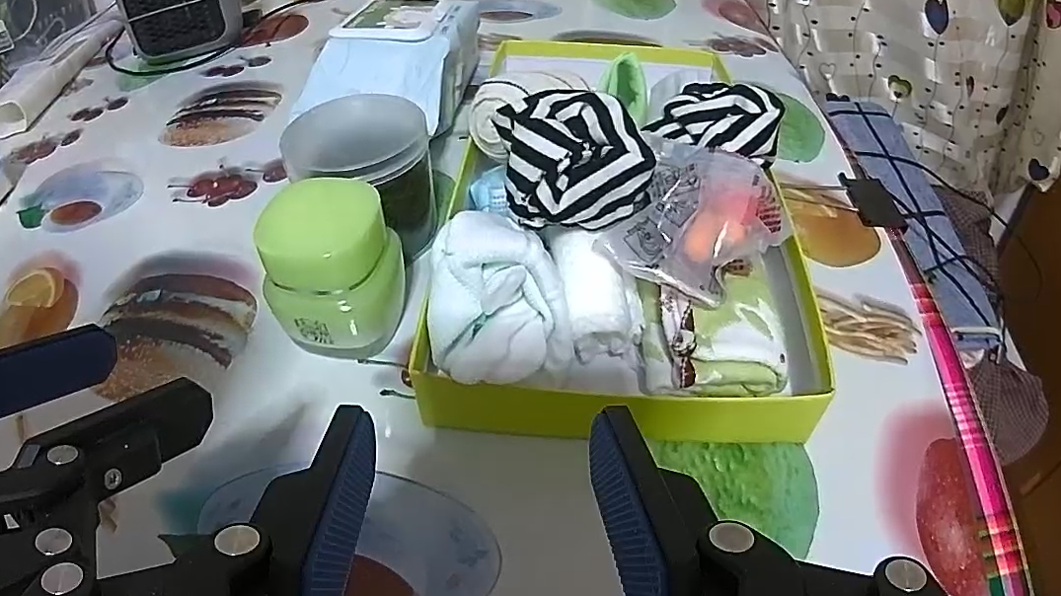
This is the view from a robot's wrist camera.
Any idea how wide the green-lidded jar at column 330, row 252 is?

5.6 centimeters

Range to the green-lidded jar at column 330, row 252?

21.2 centimeters

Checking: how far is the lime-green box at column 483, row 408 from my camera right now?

20.9 centimeters

